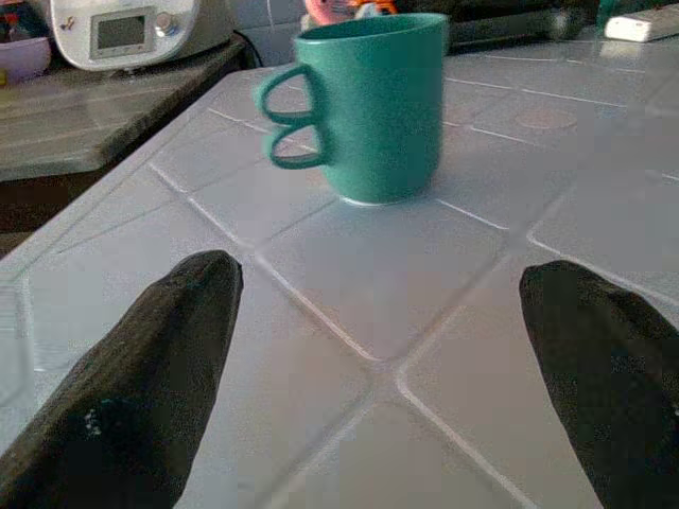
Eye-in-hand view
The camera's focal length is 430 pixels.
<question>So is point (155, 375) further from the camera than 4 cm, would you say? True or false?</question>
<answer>true</answer>
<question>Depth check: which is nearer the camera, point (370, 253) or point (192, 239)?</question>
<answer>point (370, 253)</answer>
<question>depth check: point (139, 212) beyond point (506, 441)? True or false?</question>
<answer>true</answer>
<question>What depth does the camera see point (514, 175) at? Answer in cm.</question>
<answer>26.4 cm</answer>
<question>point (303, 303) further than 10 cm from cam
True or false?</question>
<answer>true</answer>
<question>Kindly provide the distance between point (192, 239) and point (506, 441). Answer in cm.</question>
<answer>19.6 cm</answer>
